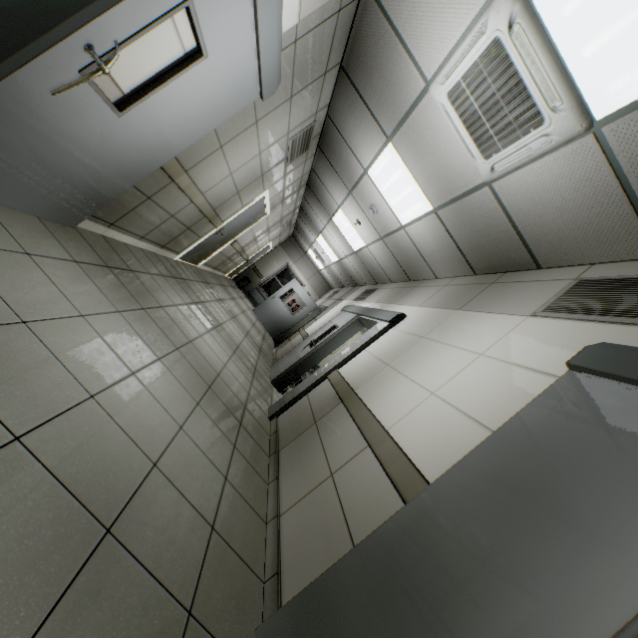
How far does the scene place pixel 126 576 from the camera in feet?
4.00

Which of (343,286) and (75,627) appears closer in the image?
(75,627)

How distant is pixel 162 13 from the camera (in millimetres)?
1730

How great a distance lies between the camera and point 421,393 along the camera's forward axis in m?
2.61

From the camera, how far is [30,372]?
57.4 inches

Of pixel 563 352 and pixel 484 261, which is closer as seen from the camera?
pixel 563 352

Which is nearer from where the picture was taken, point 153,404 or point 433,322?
point 153,404

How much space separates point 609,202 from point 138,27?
309cm

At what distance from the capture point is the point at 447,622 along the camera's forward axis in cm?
112

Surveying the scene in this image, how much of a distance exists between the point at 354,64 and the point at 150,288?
3355mm

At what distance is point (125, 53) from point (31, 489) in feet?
7.57

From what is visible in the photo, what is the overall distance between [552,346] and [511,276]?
5.07 feet

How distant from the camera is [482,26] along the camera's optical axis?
82.2 inches

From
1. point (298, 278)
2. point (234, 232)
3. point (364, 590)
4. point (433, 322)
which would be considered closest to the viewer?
point (364, 590)

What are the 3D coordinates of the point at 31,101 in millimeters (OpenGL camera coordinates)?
(-1514, 1147, -1680)

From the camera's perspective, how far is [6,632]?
2.77 ft

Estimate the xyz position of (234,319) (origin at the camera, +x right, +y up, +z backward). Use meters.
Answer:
(-1.95, -0.01, -7.38)

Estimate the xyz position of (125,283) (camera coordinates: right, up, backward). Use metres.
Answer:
(-1.90, 0.35, -3.12)

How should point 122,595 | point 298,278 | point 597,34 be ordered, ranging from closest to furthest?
1. point 122,595
2. point 597,34
3. point 298,278

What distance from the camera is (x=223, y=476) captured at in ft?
7.65

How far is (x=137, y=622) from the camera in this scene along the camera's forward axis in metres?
1.14

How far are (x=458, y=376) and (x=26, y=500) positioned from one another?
2.51 m

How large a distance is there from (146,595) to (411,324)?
3.57m
